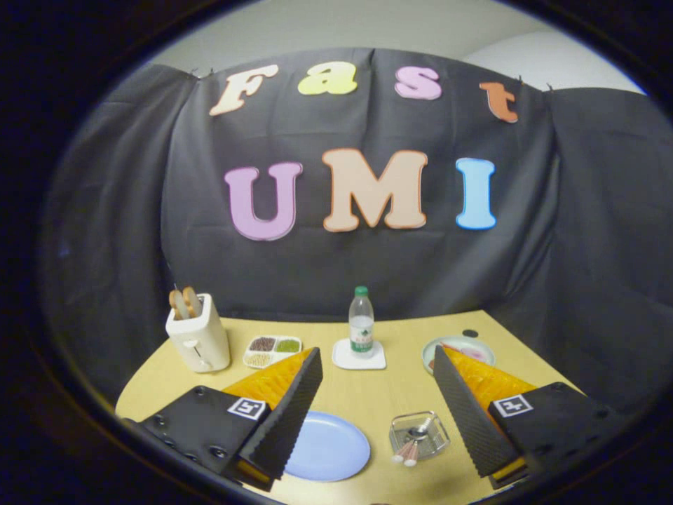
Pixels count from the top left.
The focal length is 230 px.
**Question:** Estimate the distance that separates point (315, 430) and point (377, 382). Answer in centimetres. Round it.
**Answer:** 21 centimetres

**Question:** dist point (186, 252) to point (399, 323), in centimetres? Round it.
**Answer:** 90 centimetres

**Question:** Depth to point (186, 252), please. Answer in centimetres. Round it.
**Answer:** 82 centimetres

